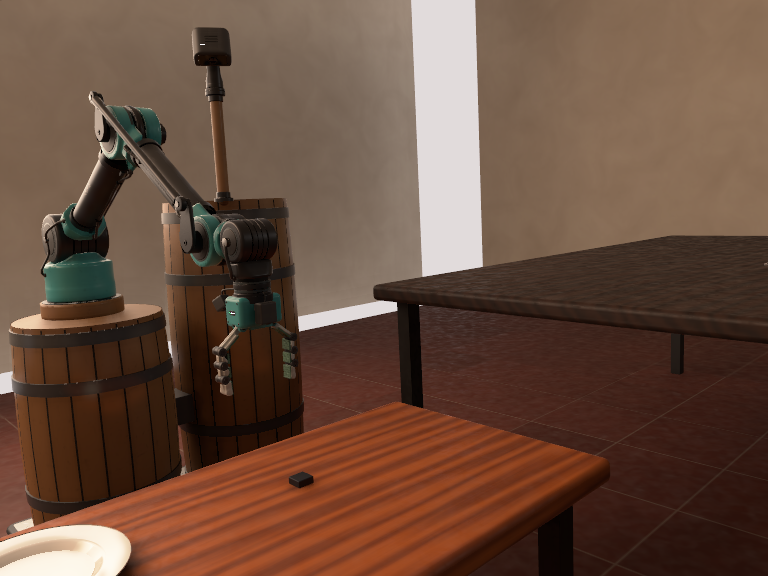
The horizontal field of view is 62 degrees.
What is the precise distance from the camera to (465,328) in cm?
494.0

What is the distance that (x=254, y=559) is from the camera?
94.3cm

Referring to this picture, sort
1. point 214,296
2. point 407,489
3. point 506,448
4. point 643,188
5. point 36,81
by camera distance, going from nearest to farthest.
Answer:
point 407,489 < point 506,448 < point 214,296 < point 36,81 < point 643,188

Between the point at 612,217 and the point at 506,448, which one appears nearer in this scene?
the point at 506,448

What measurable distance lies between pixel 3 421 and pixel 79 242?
210.9 cm

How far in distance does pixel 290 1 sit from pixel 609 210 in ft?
10.658

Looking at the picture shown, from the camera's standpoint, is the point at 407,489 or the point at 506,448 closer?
the point at 407,489

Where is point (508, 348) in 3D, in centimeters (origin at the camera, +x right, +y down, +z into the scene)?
(82.0, 39.9, 422.0)

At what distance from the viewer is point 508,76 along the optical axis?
18.408 feet

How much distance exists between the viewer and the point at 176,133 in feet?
16.215

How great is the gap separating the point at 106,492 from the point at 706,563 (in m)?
1.552

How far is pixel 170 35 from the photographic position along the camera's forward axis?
486.1cm

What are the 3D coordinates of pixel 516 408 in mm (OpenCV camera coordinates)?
(625, 568, 3020)

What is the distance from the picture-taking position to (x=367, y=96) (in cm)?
624.9

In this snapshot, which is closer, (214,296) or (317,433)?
(317,433)

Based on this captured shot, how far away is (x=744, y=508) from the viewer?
1.982 m

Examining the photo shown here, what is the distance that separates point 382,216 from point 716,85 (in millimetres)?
3173

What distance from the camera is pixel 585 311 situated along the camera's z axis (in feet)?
4.815

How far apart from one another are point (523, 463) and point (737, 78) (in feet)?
13.519

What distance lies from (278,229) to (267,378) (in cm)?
42.7

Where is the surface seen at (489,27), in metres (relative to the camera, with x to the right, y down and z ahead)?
(0.937, -2.314, 5.690)

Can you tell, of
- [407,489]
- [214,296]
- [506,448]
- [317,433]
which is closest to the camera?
[407,489]

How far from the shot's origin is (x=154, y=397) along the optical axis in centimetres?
161.5
